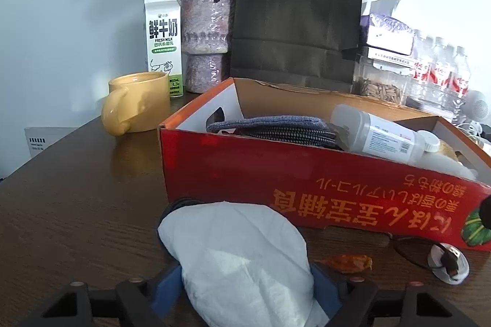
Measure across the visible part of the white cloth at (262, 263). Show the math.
Real size: about 6.9 cm
Endpoints: (189, 298), (305, 243)
Apparent size = sqrt((305 - 189)^2 + (298 - 243)^2) = 128 px
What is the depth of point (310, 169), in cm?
17.9
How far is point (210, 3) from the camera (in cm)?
44.3
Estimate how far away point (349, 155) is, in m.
0.167
